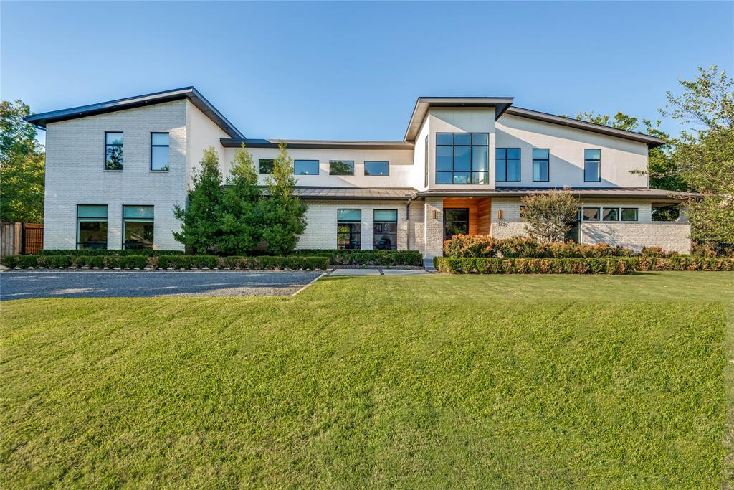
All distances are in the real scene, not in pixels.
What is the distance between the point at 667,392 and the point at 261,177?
18.5 meters

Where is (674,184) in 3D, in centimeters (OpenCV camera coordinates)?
(1872, -371, 2055)

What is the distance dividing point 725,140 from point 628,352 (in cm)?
776

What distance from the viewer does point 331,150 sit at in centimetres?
1941

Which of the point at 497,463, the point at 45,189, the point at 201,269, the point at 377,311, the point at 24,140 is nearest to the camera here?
the point at 497,463

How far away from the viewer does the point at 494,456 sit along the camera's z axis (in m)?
2.89

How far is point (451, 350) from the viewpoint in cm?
435

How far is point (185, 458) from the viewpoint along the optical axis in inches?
110

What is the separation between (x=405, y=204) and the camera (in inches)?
678

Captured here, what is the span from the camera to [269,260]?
13.1 meters

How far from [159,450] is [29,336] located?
3.35 meters

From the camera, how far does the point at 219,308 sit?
5773 mm

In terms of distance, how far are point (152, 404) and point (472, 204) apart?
17.3 metres

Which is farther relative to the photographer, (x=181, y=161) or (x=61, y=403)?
(x=181, y=161)

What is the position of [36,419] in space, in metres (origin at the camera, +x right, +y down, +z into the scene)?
(-3.06, 1.62, 3.13)

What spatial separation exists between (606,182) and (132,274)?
22580mm

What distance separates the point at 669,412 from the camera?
338 centimetres

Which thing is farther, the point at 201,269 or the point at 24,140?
the point at 24,140

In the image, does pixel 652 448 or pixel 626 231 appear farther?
pixel 626 231

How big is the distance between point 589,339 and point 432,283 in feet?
15.3

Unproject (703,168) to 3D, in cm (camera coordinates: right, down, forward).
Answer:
(865, -195, 869)

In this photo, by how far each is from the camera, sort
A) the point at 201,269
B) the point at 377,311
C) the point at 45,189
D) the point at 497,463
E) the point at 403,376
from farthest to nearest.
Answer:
1. the point at 45,189
2. the point at 201,269
3. the point at 377,311
4. the point at 403,376
5. the point at 497,463

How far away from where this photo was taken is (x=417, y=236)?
17.1m
